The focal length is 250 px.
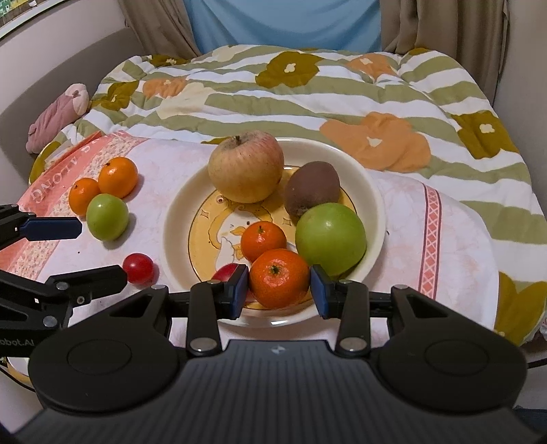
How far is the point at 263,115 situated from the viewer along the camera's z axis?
0.694 m

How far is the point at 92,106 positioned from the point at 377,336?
1.340m

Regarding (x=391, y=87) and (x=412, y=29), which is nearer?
(x=391, y=87)

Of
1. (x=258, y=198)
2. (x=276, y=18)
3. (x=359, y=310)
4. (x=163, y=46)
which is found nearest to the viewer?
(x=359, y=310)

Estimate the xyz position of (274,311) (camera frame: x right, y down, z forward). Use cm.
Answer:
(-0.1, 7.2, 17.3)

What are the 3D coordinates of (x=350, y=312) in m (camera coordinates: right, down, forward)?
(0.024, 0.033, 0.075)

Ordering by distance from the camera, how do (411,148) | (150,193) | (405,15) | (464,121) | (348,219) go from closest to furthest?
(348,219) → (150,193) → (411,148) → (464,121) → (405,15)

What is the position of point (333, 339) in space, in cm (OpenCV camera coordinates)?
(4.3, 9.6, 16.9)

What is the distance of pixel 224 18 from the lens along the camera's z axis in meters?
1.192

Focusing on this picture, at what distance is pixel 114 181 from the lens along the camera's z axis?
11.09 inches

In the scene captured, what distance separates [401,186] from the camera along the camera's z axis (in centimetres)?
24.8

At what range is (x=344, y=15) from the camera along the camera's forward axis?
1.002 meters

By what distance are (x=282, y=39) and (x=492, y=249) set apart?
146.0 centimetres

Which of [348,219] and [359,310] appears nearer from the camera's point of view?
[359,310]

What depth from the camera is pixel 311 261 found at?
0.176m

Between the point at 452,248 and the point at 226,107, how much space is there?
0.751 m

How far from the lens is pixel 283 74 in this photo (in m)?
0.808

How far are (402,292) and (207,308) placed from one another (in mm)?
71

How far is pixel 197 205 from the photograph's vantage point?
26.0 cm

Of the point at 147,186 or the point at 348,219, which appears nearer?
the point at 348,219

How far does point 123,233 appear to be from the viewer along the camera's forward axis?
0.267 m

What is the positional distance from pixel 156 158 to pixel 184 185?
0.145 m

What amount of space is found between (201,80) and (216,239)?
0.937 m
